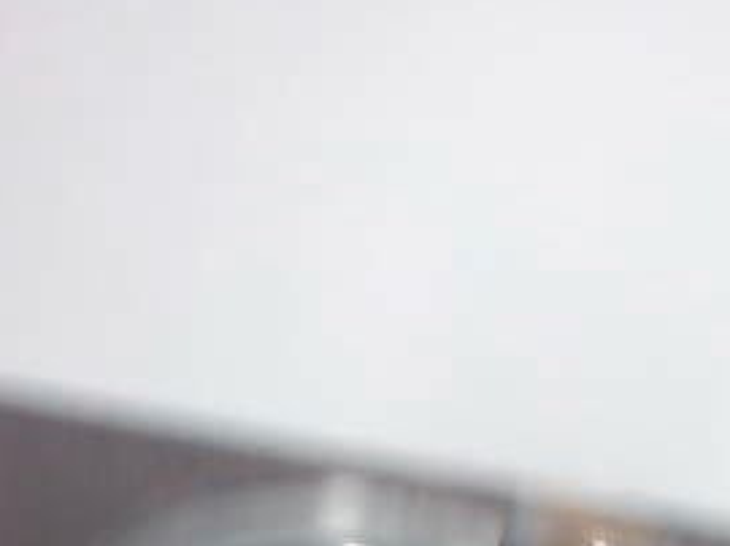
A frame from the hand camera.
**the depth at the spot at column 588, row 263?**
Roughly 896 millimetres.

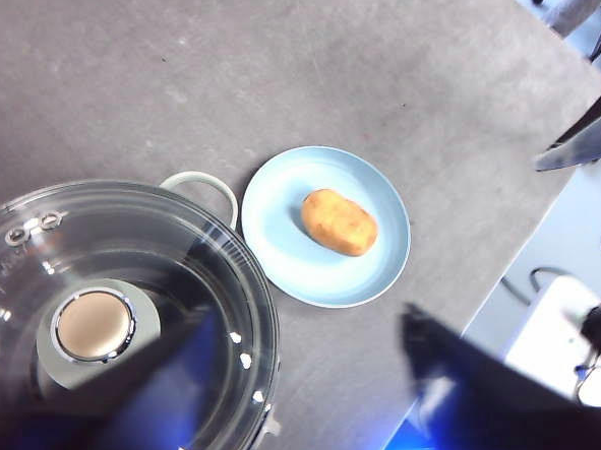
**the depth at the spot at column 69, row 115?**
Roughly 529 millimetres.

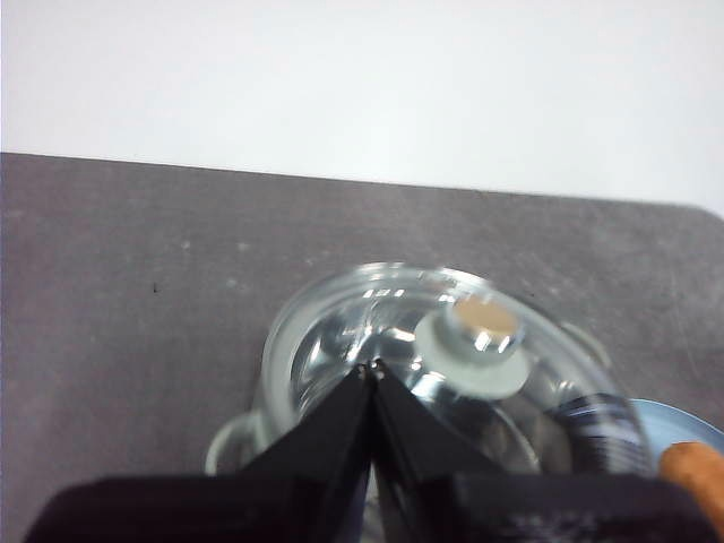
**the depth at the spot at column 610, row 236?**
Roughly 864 millimetres.

